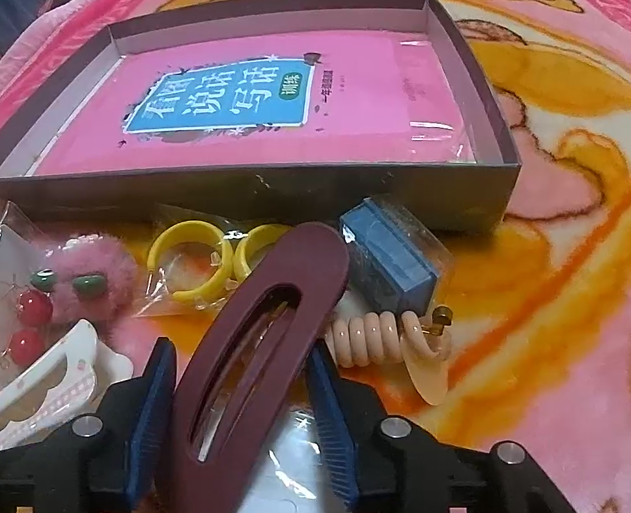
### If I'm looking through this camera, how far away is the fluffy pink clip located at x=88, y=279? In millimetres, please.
Estimated at 135 millimetres.

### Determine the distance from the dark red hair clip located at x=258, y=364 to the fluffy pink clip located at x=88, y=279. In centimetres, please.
About 7.6 centimetres, straight-line.

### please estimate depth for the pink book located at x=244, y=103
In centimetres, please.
23.8 centimetres from the camera.

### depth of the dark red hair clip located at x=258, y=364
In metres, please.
It's roughly 0.112 metres from the lens.

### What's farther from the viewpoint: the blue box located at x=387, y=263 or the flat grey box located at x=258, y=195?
The flat grey box, by depth.

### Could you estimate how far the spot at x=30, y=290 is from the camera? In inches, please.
About 5.3 inches.

